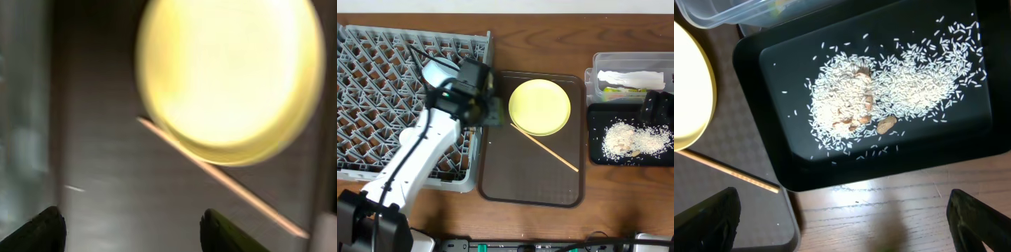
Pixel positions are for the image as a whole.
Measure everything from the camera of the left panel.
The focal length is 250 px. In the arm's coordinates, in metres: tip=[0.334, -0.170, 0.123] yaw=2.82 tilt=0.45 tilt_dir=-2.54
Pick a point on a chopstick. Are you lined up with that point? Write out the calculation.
Chopstick: at (222, 182)
Spot straight below the gripper: (90, 155)
Error right in the image ≈ 0.134 m
Error up in the image ≈ -0.033 m
Image right, in the arm's axes = (cos(yaw), sin(yaw)) = (cos(2.82), sin(2.82)) = (-0.949, 0.316)
Image up, in the arm's axes = (-sin(yaw), cos(yaw)) = (-0.316, -0.949)
Move = error right × image right + error up × image up = 0.134 × (-0.949, 0.316) + (-0.033) × (-0.316, -0.949) = (-0.117, 0.074) m
New position = tip + move = (0.334, -0.170) + (-0.117, 0.074) = (0.217, -0.096) m
Distance to move = √((-0.117)² + 0.074²) = 0.138 m
Lined up (within 0.02 m)? 0.138 ≥ 0.02, so no
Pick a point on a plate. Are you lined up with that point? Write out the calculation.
Plate: at (231, 74)
Spot straight below the gripper: (90, 155)
Error right in the image ≈ 0.134 m
Error up in the image ≈ 0.075 m
Image right, in the arm's axes = (cos(yaw), sin(yaw)) = (cos(2.82), sin(2.82)) = (-0.949, 0.316)
Image up, in the arm's axes = (-sin(yaw), cos(yaw)) = (-0.316, -0.949)
Move = error right × image right + error up × image up = 0.134 × (-0.949, 0.316) + 0.075 × (-0.316, -0.949) = (-0.151, -0.029) m
New position = tip + move = (0.334, -0.170) + (-0.151, -0.029) = (0.183, -0.199) m
Distance to move = √((-0.151)² + (-0.029)²) = 0.154 m
Lined up (within 0.02 m)? 0.154 ≥ 0.02, so no
